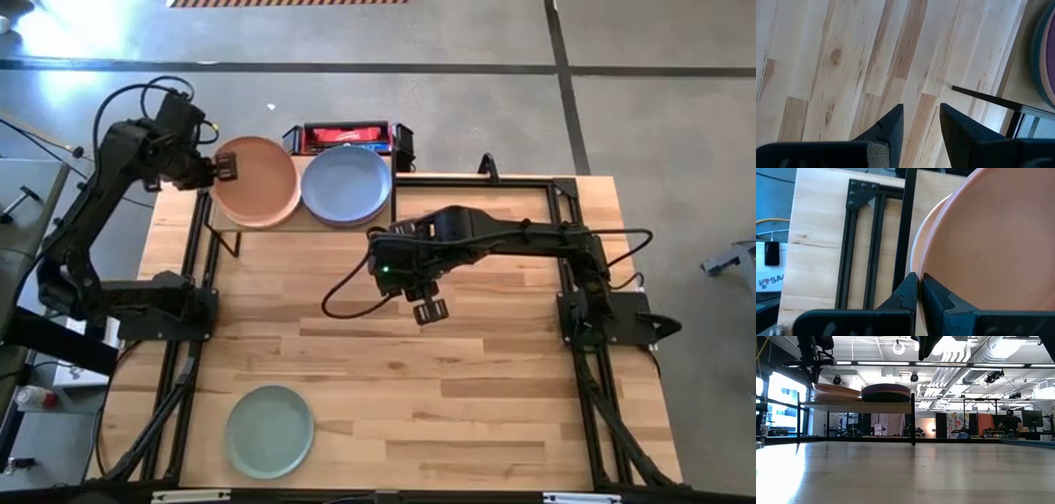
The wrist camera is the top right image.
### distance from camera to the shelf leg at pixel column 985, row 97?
around 249mm

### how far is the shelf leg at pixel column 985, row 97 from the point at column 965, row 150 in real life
around 208mm

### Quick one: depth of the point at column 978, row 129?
around 68mm

